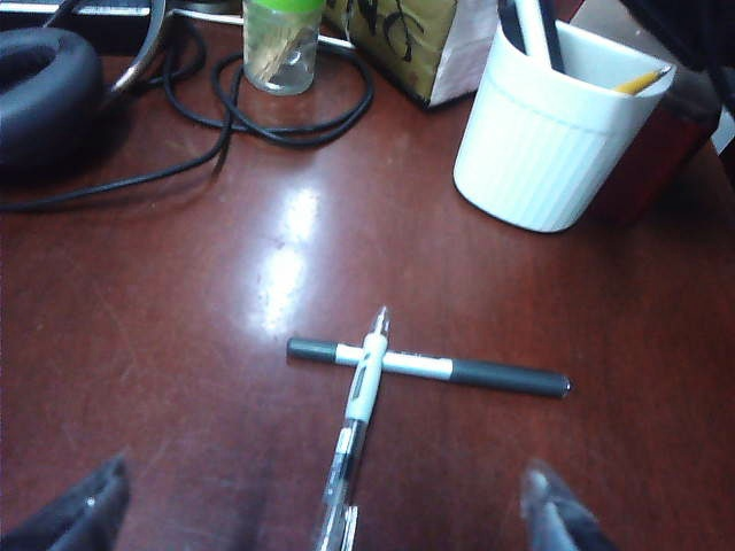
With the camera held level facing south, which way from centre lies the headphones, west or east? east
Which way, left or right, would I slide the gripper in a photo edit to move it toward the headphones? left
